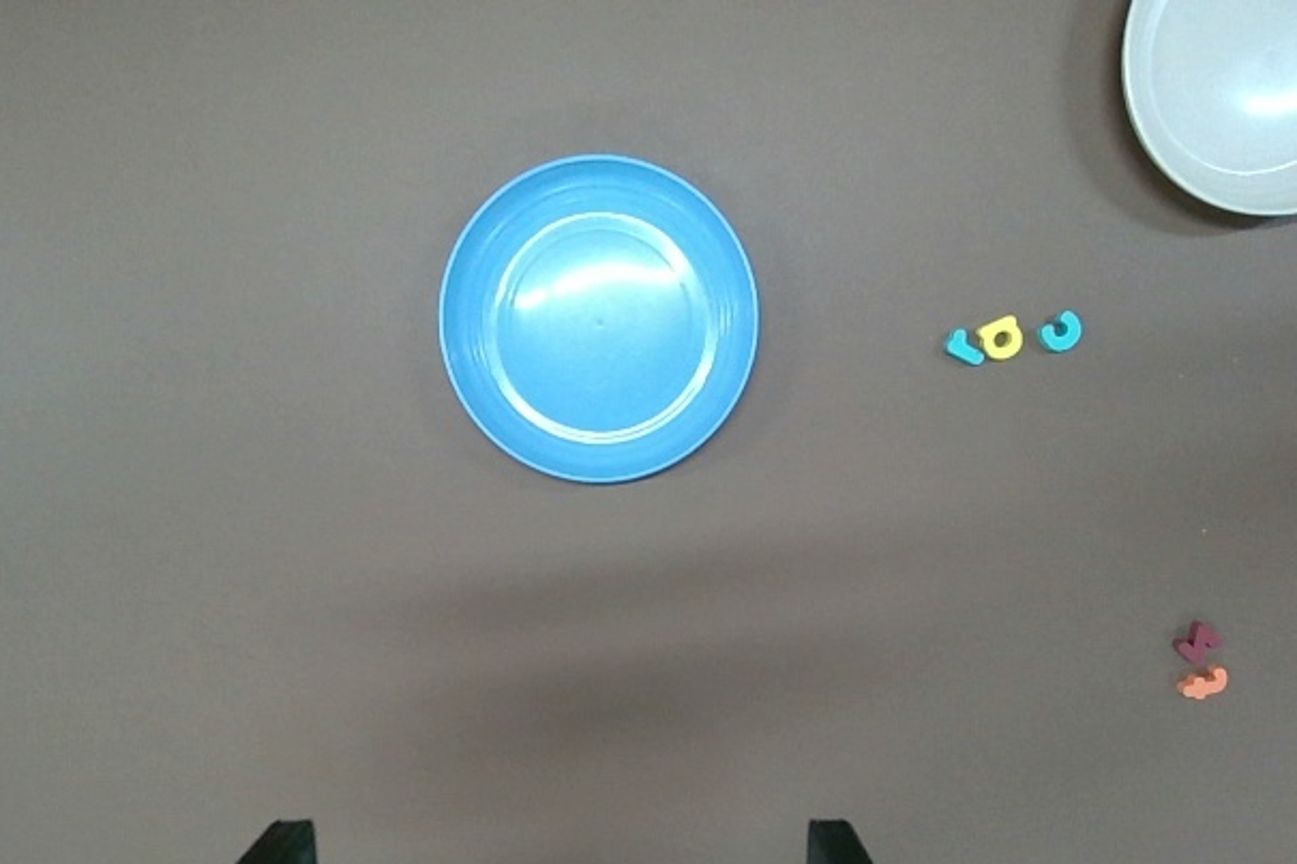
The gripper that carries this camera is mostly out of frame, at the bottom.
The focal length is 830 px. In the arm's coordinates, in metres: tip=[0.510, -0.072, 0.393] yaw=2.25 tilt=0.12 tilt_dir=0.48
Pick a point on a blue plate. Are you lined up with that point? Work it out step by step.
Blue plate: pixel (599, 299)
Where the gripper would land: (616, 494)
Offset right in the picture ~ -0.008 m
Offset up in the picture ~ 0.126 m
Picture right, in the arm's axes = (cos(yaw), sin(yaw)) = (cos(2.25), sin(2.25)) = (-0.628, 0.778)
Picture up, in the arm's axes = (-sin(yaw), cos(yaw)) = (-0.778, -0.628)
Move = offset right * picture right + offset up * picture up = -0.008 * (-0.628, 0.778) + 0.126 * (-0.778, -0.628) = (-0.093, -0.085) m
Goal = tip + move = (0.510, -0.072) + (-0.093, -0.085) = (0.417, -0.157) m
Length of the move = sqrt((-0.093)**2 + (-0.085)**2) = 0.126 m
Lined up (within 0.02 m)? 0.126 >= 0.02, so no
